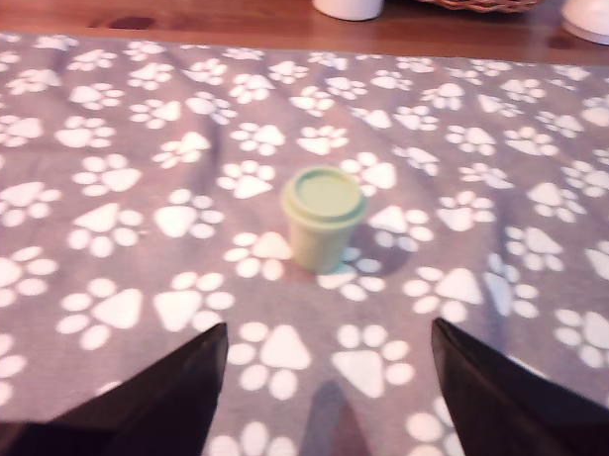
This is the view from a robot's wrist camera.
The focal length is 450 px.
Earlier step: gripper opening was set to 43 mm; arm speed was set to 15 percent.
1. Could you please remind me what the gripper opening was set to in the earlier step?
43 mm
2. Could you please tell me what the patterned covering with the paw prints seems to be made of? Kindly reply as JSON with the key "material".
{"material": "fabric"}
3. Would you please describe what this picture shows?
A small pale green, cup-shaped object stands on a grey cloth with white paw prints, with dark gripper fingers in the foreground and a wooden surface with a few items behind.
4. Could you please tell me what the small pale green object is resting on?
The paw-print cloth
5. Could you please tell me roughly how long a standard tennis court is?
About 23.8 metres
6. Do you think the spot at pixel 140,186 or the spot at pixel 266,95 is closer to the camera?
spot at pixel 140,186
